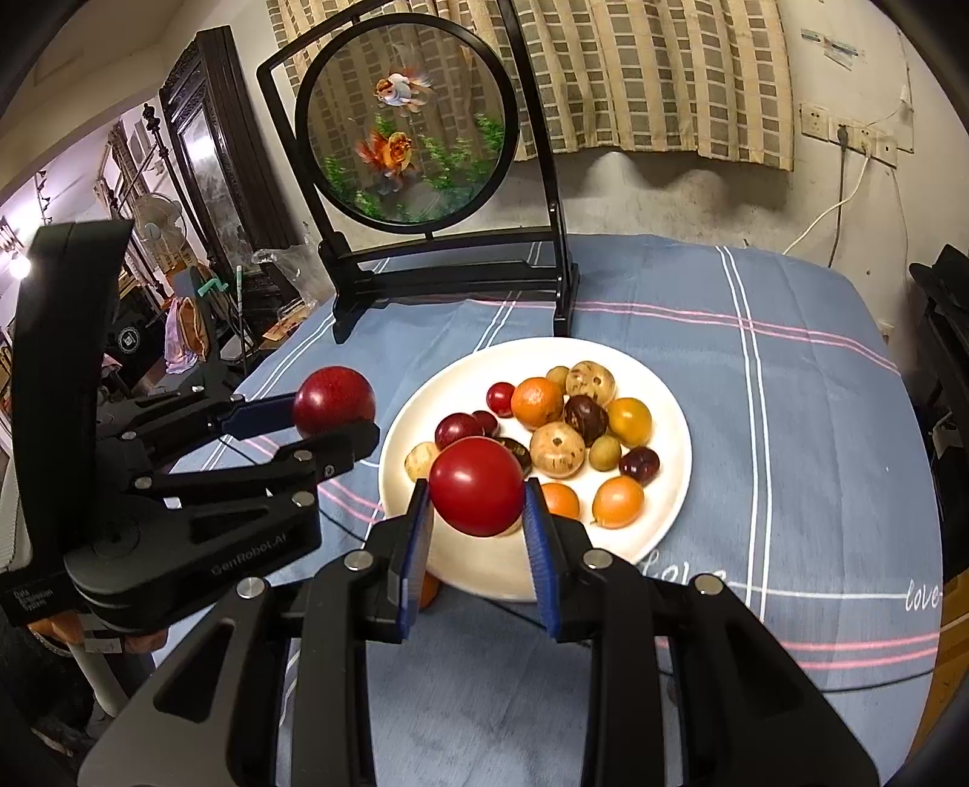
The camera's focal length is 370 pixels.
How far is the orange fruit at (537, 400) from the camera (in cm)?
31.4
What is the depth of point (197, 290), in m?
1.451
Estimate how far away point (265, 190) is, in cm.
119.8
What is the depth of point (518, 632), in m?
0.216
